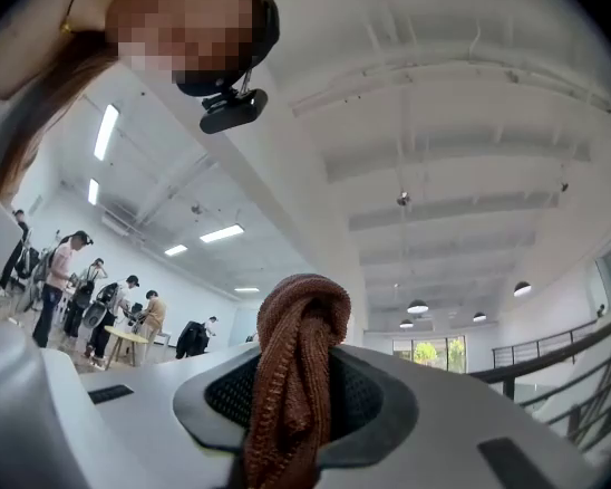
depth reading for the point at (338,204) - 3.67 m.
3D dist the point at (396,249) to the point at (318,228) - 3.30 m.
range the point at (338,204) to the point at (186,147) - 3.32 m.
